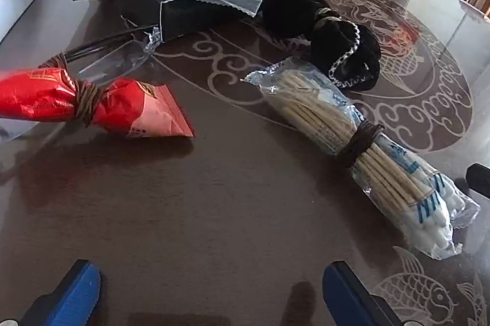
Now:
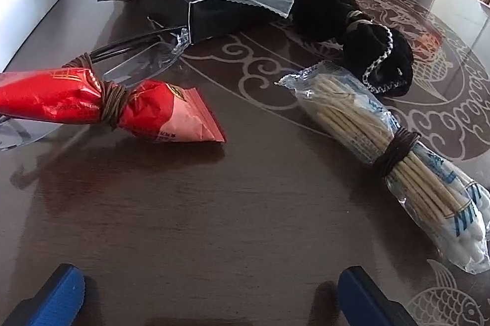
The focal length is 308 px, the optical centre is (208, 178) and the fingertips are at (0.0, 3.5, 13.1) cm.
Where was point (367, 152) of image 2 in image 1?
[330, 144]
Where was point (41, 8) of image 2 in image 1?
[18, 7]
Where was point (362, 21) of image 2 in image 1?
[330, 17]
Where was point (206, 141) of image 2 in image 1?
[175, 136]
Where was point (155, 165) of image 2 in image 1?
[127, 160]
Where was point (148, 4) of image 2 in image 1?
[121, 3]
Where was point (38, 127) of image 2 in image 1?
[15, 126]
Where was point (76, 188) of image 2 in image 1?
[53, 183]
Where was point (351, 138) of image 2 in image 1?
[315, 131]
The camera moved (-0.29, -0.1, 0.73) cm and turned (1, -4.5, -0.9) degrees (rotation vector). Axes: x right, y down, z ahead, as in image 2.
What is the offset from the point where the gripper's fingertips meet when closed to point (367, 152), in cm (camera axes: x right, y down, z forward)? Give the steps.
Match in image 1: (330, 144)
Lens distortion: too large to triangulate
Depth ≈ 13.6 cm
Right of the camera ≈ 7.8 cm
Down from the camera ≈ -1.3 cm
Offset = (right, down, depth) - fingertips = (7.8, -1.3, 13.6) - (0.0, 3.5, 13.1) = (7.8, -4.8, 0.5) cm
If I closed now, would that point be between the fingertips? no
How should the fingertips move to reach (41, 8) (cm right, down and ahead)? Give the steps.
Match in image 1: (18, 7)
Lens distortion: too large to triangulate
Depth ≈ 21.9 cm
Right of the camera ≈ -15.3 cm
Down from the camera ≈ -15.6 cm
Offset = (right, down, depth) - fingertips = (-15.3, -15.6, 21.9) - (0.0, 3.5, 13.1) = (-15.3, -19.1, 8.8) cm
If I closed now, would that point be between the fingertips? no
